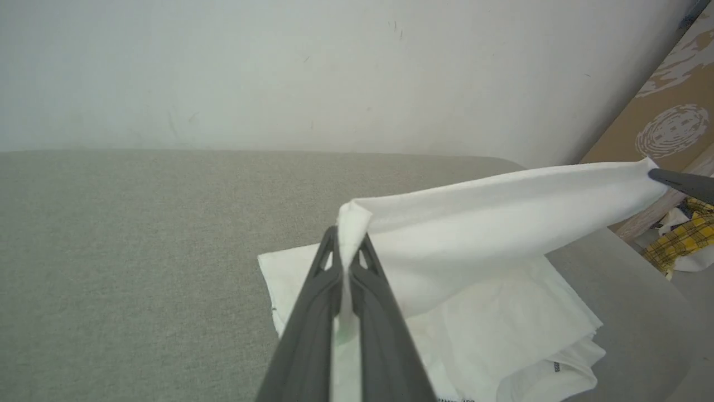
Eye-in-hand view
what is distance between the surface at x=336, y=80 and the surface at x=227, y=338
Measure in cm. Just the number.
48.5

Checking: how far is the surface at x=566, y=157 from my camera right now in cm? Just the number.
105.3

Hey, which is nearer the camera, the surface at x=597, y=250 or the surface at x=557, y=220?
surface at x=557, y=220

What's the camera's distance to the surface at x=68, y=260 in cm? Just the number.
22.5

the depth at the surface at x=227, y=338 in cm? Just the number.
20.7

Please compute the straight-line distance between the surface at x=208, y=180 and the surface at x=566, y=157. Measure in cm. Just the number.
124.2

